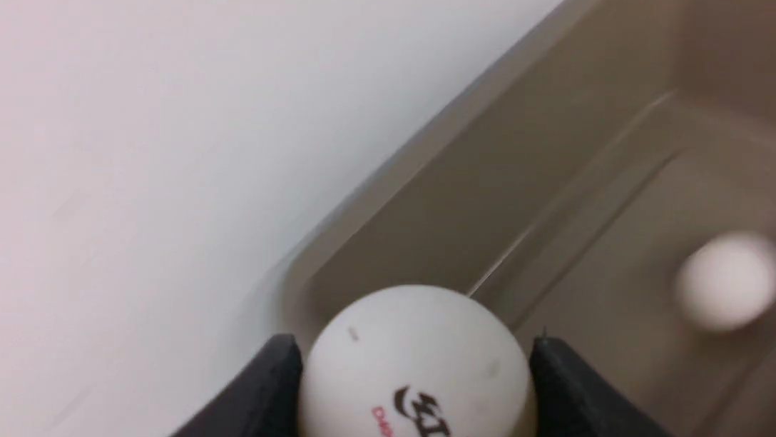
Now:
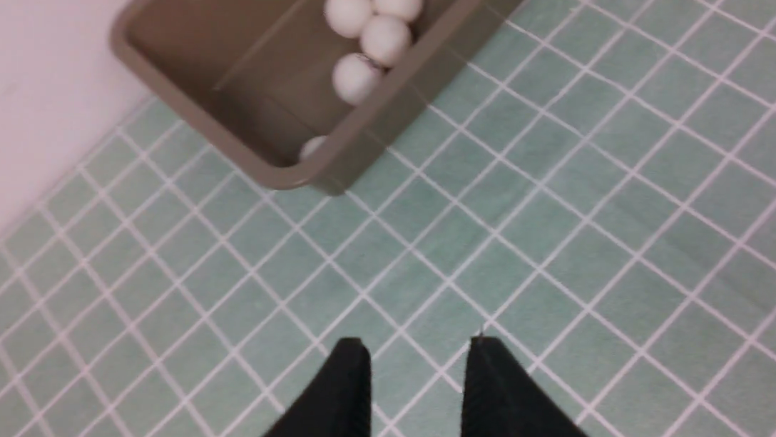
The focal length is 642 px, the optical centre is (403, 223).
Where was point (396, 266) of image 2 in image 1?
out of view
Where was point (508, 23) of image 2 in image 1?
out of view
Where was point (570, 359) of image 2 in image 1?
out of view
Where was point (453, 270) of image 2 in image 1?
out of view
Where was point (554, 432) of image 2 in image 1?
on the gripper
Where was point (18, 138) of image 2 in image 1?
[142, 406]
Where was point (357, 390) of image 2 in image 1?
on the gripper
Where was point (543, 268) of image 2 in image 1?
out of view
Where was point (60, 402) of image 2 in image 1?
out of view
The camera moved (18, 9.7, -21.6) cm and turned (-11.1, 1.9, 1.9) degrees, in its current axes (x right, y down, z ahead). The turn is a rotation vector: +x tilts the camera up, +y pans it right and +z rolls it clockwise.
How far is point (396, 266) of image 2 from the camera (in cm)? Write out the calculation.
Same point in image 1: out of view, so can't triangulate
Depth ≈ 45.1 cm
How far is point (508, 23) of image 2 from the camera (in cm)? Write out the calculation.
Same point in image 1: out of view, so can't triangulate
Depth ≈ 52.7 cm
